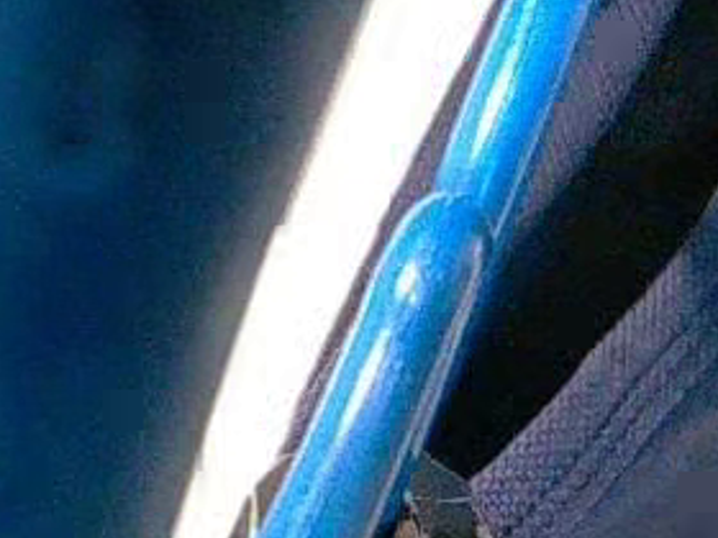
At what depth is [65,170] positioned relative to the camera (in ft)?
0.211

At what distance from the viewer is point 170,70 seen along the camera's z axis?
0.068 metres

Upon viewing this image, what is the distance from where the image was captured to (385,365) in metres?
0.078

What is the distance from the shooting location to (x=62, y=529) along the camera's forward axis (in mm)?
60

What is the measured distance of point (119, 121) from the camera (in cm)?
6.5

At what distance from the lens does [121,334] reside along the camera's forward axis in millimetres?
61

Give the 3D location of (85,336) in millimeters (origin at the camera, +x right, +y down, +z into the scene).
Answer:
(-16, 4, 60)

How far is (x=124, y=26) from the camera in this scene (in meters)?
0.069

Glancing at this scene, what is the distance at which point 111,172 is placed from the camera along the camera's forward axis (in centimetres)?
6.3

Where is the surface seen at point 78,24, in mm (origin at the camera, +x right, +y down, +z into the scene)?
(-18, -16, 68)

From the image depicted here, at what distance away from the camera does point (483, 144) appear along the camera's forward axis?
91 millimetres

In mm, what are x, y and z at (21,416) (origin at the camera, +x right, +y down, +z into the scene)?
(-20, 9, 59)
